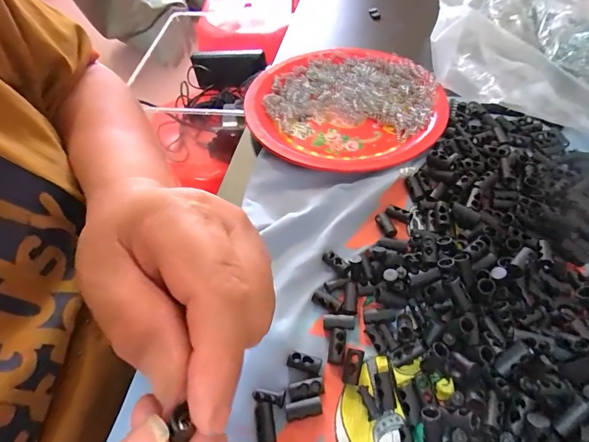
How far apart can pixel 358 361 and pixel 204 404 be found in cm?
10.6

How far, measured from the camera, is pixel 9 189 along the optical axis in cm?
19.5

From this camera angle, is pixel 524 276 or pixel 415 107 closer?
pixel 524 276

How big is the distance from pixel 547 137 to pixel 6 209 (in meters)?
0.356

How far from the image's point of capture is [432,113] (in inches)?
11.36

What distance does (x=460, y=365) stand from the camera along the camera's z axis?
0.587 feet

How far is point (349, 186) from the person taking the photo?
0.852 feet

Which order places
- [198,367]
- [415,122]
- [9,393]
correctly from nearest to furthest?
1. [198,367]
2. [9,393]
3. [415,122]

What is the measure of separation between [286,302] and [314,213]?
2.54 inches

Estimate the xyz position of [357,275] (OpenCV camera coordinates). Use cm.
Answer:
(4.0, 3.4, 22.7)

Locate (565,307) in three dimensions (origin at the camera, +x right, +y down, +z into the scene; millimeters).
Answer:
(151, 48, 192)

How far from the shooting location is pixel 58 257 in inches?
8.37

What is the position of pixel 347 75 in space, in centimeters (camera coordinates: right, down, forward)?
(5.1, -13.6, 34.1)

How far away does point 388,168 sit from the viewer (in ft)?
0.857

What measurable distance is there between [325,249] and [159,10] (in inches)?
80.07

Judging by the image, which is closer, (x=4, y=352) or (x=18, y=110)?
(x=4, y=352)

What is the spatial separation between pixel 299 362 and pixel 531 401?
11.2cm

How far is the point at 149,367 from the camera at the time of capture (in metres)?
0.120

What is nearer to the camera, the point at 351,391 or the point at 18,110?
the point at 351,391

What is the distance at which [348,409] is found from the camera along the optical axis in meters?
0.186

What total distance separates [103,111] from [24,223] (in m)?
0.103

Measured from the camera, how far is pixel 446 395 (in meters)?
0.186

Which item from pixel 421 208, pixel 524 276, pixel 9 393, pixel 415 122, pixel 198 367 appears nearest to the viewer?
pixel 198 367
